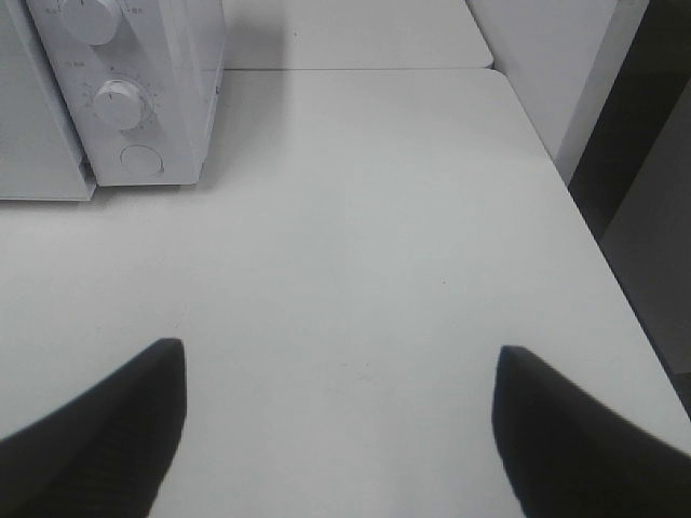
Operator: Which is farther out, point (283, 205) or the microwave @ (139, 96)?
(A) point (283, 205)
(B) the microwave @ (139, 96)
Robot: (A) point (283, 205)
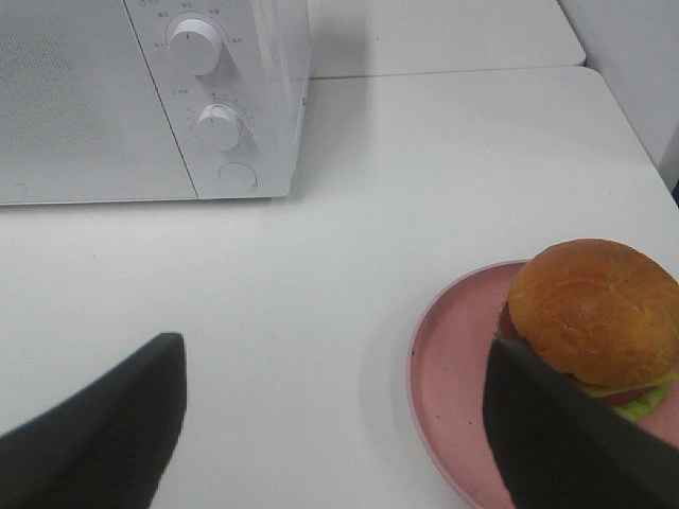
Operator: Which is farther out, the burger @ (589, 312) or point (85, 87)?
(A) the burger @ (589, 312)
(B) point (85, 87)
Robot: (B) point (85, 87)
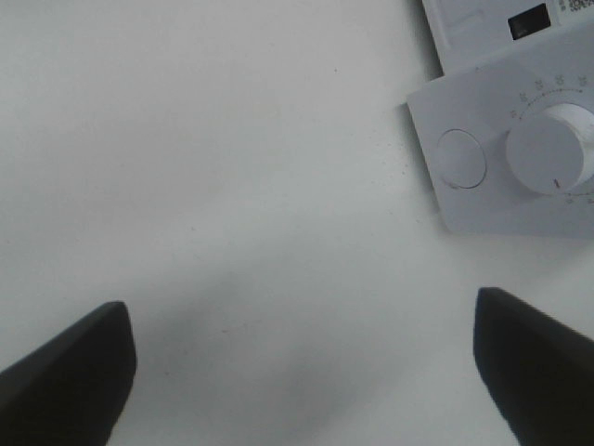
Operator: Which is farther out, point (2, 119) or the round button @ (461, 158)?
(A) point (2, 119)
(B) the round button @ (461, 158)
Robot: (B) the round button @ (461, 158)
